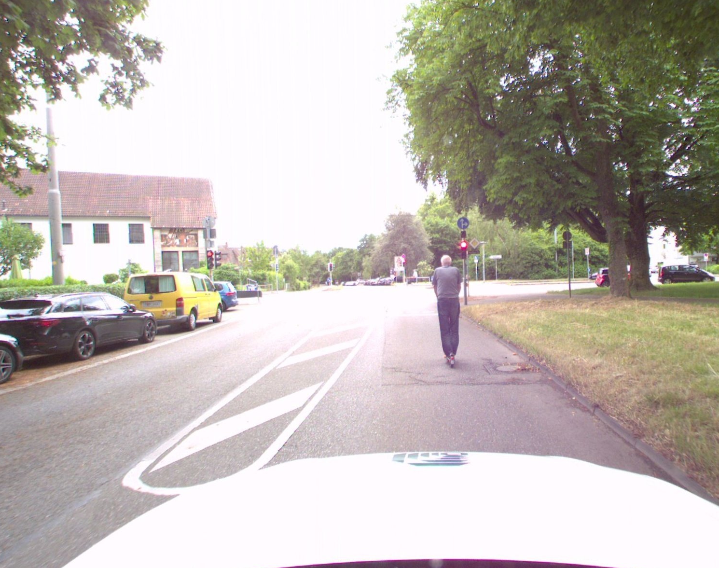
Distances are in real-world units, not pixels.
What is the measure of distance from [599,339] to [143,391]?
711 centimetres

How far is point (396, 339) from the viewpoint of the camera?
37.7 ft

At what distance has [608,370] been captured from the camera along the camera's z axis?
568 centimetres

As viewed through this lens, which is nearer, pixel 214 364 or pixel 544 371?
pixel 544 371

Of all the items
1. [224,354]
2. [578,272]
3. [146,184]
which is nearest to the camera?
[224,354]

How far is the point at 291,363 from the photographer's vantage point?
29.2 feet

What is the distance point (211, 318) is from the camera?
1901cm

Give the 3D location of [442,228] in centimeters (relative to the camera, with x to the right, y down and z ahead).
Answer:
(1302, -830, 6992)

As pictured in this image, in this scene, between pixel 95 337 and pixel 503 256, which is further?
pixel 503 256

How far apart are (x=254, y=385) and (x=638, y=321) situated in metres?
7.87

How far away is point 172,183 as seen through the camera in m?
61.4

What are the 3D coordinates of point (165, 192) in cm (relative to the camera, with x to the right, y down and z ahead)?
(-2259, -1085, 5957)

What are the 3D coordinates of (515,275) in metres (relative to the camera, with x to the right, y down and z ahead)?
(18.36, -0.99, 52.41)

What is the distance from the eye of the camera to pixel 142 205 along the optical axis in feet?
185

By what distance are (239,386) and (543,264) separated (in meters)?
49.4

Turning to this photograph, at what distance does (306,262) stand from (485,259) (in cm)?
3224

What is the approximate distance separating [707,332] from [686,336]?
2.61 ft

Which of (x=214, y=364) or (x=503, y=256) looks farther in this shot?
(x=503, y=256)

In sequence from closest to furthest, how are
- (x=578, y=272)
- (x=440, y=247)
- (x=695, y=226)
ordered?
(x=695, y=226), (x=578, y=272), (x=440, y=247)

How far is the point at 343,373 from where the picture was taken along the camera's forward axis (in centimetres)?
765

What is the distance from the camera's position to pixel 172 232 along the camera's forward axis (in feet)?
182

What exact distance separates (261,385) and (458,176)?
1355 cm

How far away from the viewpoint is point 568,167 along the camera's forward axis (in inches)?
561
